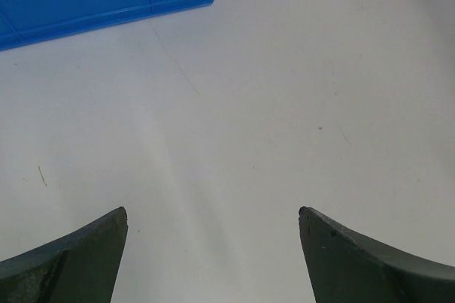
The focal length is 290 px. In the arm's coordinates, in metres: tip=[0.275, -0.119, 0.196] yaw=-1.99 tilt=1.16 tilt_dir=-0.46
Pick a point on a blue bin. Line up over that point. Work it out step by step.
Blue bin: pixel (6, 24)
Spot straight below the gripper: (199, 243)
Error right in the image ≈ -0.220 m
Error up in the image ≈ 0.235 m
Image right, in the arm's axes = (cos(yaw), sin(yaw)) = (cos(-1.99), sin(-1.99)) = (-0.407, -0.913)
Image up, in the arm's axes = (-sin(yaw), cos(yaw)) = (0.913, -0.407)
Move = error right × image right + error up × image up = -0.220 × (-0.407, -0.913) + 0.235 × (0.913, -0.407) = (0.304, 0.105) m
Target = tip + move = (0.275, -0.119) + (0.304, 0.105) = (0.579, -0.014) m
Length of the move = √(0.304² + 0.105²) = 0.322 m
Already lined up (within 0.02 m)? 0.322 ≥ 0.02, so no
